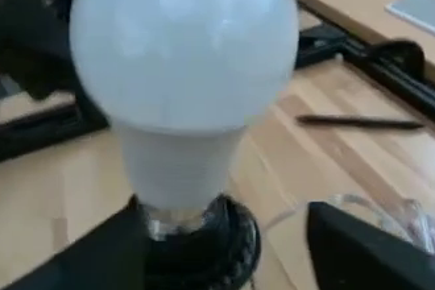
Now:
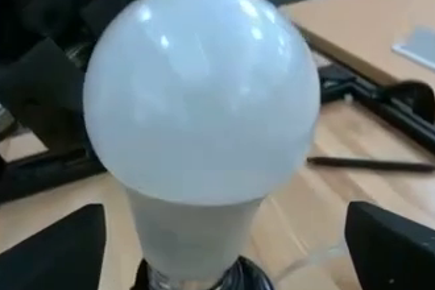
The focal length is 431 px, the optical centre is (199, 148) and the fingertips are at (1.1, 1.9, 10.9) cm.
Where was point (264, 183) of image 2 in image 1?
[242, 113]
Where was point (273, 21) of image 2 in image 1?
out of view
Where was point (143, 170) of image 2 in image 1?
[130, 101]
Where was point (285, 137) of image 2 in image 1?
[264, 70]
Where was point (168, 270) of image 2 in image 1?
[156, 203]
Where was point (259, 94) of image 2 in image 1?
[240, 27]
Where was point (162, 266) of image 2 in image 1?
[151, 199]
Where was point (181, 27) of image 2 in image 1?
out of view
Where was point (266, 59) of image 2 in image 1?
out of view
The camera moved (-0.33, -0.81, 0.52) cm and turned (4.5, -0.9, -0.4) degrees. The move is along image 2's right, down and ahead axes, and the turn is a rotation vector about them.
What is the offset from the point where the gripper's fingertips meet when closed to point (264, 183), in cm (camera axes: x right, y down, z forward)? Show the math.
Same point in image 1: (242, 113)
Lens distortion: small
With the camera's turn undone = (242, 113) rotated by (-4.5, 0.9, 0.4) degrees = (249, 147)
Shift in y = 147 − 183 = -36 px
Pixels from centre = 147 − 148 = -1 px
Depth = (focal length × move down − pixels from centre × move ahead) ÷ shift = (431 × (-0.81) − (-1) × 0.52) ÷ (-36) = (-349.11 − (-0.52)) ÷ (-36) = -348.59 ÷ (-36) = 9.7 cm
Right of the camera = (x − centre x) × depth ÷ focal length = (264 − 199) × 9.7 ÷ 431 = 1.5 cm
Down from the camera = (y − centre y) × depth ÷ focal length = (183 − 148) × 9.7 ÷ 431 = 0.8 cm
Offset = (right, down, depth) − fingertips = (1.5, 0.8, 9.7) − (1.1, 1.9, 10.9) = (0.4, -1.1, -1.2) cm
Between the fingers? maybe
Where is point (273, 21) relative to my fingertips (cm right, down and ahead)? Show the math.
Same point in image 1: out of view, so can't triangulate
Estimated depth ≈ 9.5 cm
Right of the camera = (x − centre x) × depth ÷ focal length = (273 − 199) × 9.5 ÷ 431 = 1.6 cm
Down from the camera = (y − centre y) × depth ÷ focal length = (21 − 148) × 9.5 ÷ 431 = -2.8 cm
Offset = (right, down, depth) − fingertips = (1.6, -2.8, 9.5) − (1.1, 1.9, 10.9) = (0.5, -4.7, -1.4) cm
Between the fingers? no
